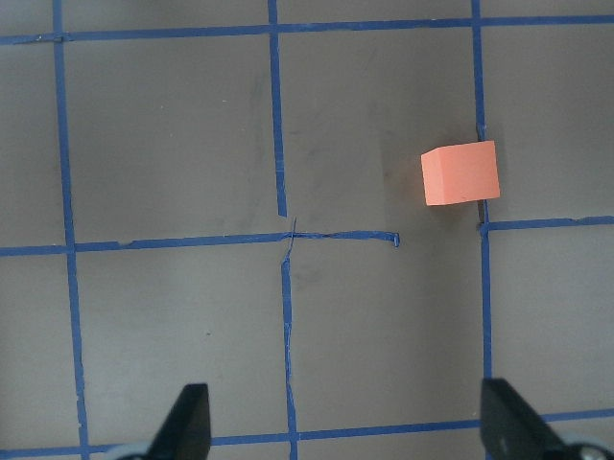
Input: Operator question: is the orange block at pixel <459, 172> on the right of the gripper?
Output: Yes.
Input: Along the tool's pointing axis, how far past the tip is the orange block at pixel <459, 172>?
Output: About 31.3 cm along the axis.
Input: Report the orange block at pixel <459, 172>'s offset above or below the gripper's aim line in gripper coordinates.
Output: Shift 8.7 cm up.
